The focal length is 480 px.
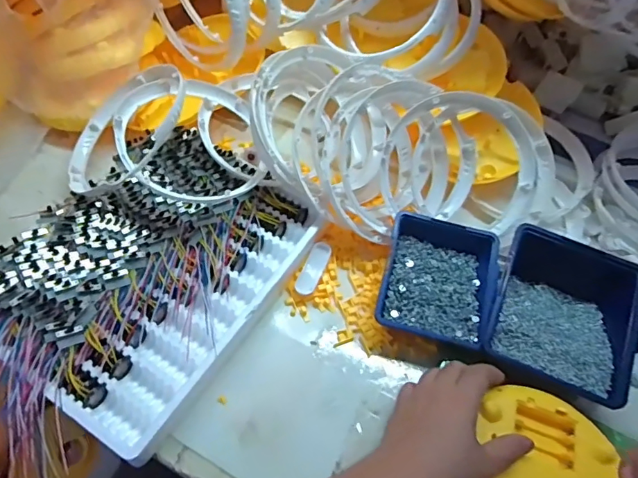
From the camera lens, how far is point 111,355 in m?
0.467

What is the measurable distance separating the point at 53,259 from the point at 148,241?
96mm

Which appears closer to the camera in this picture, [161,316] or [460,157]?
[161,316]

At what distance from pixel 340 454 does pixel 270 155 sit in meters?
0.323

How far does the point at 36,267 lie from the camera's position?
48.7 centimetres

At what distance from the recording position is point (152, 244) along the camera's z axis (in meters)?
0.523

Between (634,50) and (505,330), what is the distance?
437mm

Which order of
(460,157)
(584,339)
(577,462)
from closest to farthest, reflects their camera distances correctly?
(577,462) < (584,339) < (460,157)

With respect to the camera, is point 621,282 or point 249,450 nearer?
point 249,450

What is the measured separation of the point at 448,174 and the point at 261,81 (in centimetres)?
26.2

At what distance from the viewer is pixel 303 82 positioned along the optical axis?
2.050 feet

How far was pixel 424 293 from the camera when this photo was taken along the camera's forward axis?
0.542m

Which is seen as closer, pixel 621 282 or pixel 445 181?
pixel 621 282

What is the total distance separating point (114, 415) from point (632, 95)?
786mm

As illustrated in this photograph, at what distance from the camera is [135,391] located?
1.526 ft

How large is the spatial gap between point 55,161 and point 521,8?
2.165 feet

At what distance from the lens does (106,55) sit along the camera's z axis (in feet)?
2.018

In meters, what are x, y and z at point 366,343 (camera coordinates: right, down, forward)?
(0.052, 0.115, 0.532)

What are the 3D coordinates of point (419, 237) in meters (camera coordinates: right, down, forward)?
(0.119, -0.001, 0.572)

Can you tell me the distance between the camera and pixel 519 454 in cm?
42.4

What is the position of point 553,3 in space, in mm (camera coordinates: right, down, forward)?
(298, -300, 621)

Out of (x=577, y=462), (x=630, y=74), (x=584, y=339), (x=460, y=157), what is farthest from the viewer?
(x=630, y=74)

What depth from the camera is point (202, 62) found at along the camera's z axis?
687 mm
